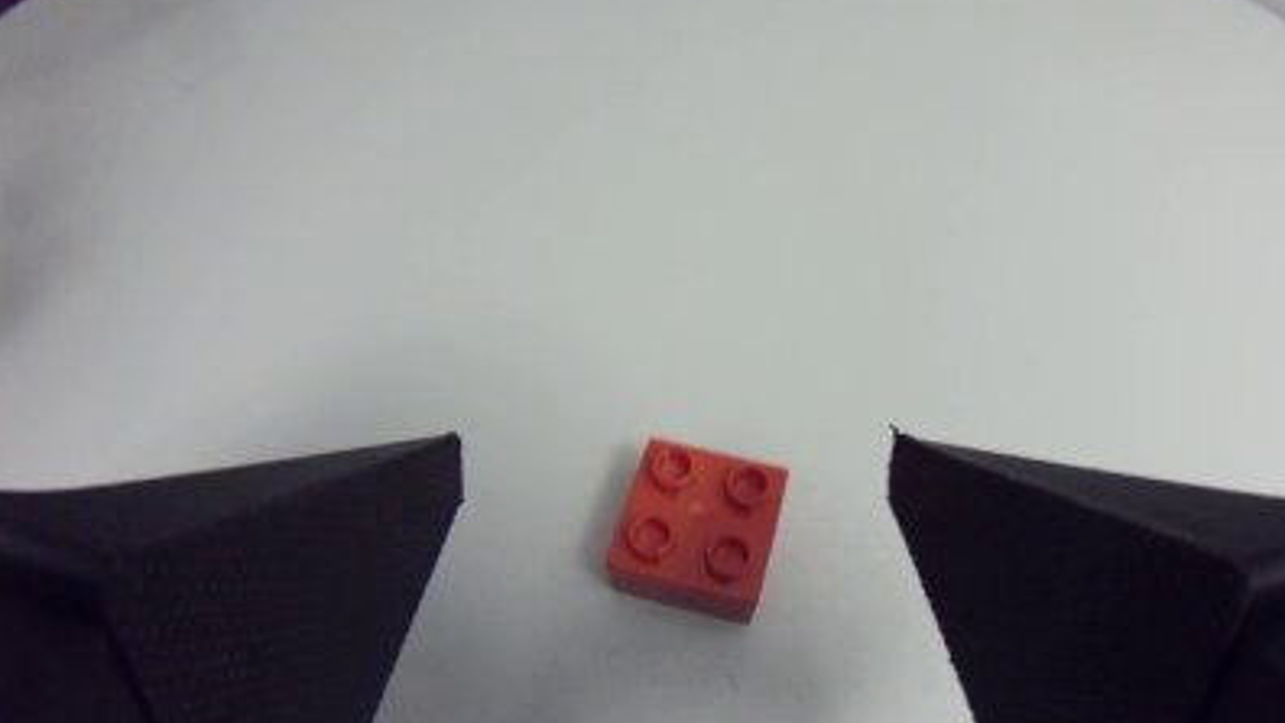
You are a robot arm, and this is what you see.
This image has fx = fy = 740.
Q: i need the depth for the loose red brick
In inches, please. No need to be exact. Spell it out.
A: six inches
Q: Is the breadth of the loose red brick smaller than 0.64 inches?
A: no
